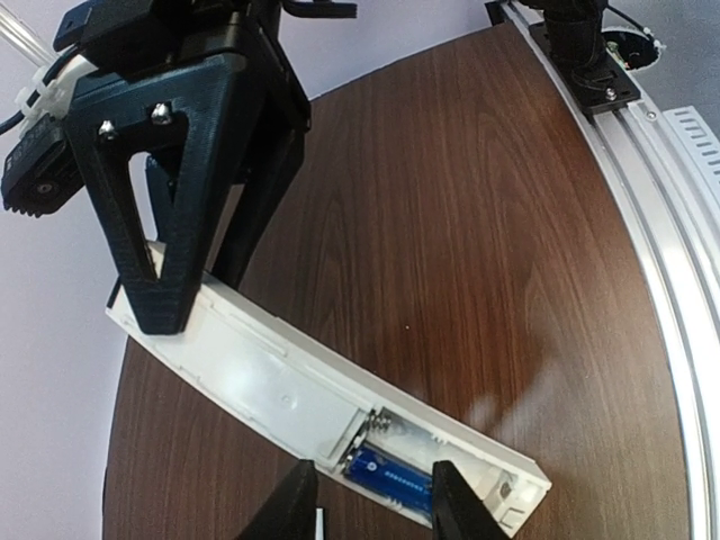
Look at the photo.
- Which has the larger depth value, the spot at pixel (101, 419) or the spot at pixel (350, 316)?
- the spot at pixel (101, 419)
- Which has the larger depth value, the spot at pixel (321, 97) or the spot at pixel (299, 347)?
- the spot at pixel (321, 97)
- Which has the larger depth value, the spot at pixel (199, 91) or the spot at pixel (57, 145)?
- the spot at pixel (57, 145)
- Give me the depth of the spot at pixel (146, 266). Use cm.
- 9.9 cm
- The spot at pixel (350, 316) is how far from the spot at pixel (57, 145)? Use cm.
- 27.4 cm
